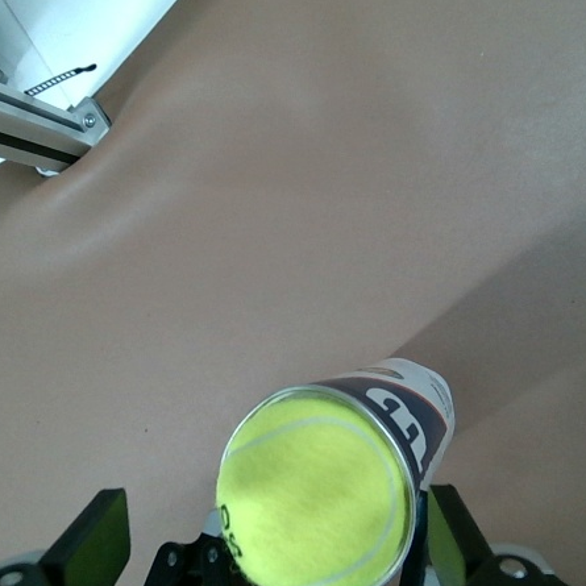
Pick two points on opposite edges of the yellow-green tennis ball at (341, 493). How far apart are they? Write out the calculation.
Actual size ≈ 5.3 cm
Opposite edges: (222, 518), (406, 481)
Size in pixels = √((406 − 222)² + (518 − 481)²) = 188 px
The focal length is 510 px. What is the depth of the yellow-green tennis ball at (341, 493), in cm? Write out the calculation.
Depth = focal length × actual size / size in pixels = 510 × 5.3 / 188 = 14.4 cm
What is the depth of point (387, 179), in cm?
37.6
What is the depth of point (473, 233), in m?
0.362
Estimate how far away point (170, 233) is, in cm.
42.6
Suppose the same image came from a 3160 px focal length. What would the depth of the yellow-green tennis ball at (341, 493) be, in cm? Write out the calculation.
Depth = focal length × actual size / size in pixels = 3160 × 5.3 / 188 = 89.1 cm
